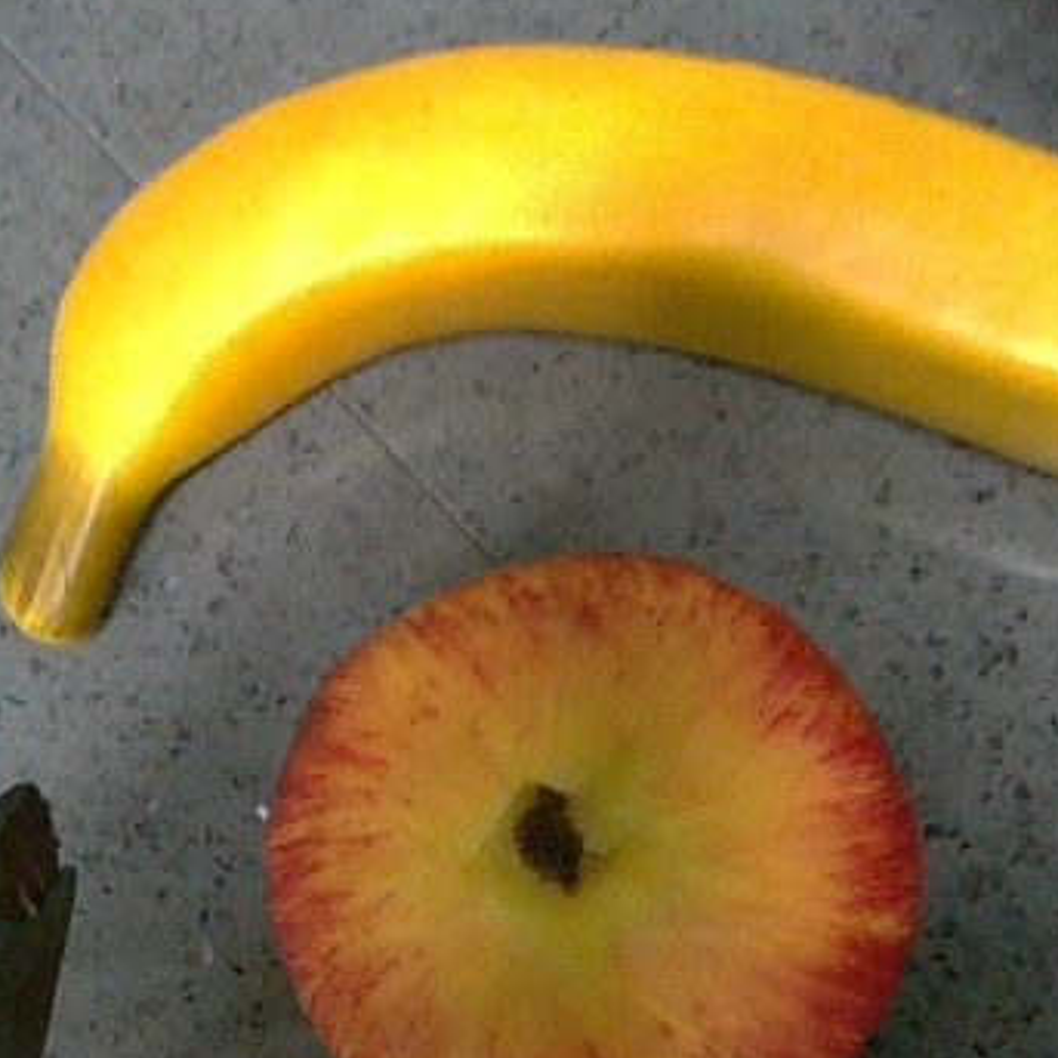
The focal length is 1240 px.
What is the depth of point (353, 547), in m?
0.188
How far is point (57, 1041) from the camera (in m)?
0.170
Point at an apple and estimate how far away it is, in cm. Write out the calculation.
Location: (596, 849)
Edge pixels: (312, 1019), (880, 735)
Size in pixels = √((880 - 312)² + (1019 - 735)²) = 635 px
Actual size ≈ 5.9 cm
Distance = focal length × actual size / size in pixels = 1240 × 5.9 / 635 = 11.5 cm
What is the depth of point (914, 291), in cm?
15.4
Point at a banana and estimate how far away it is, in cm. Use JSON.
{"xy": [849, 242], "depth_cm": 15.5}
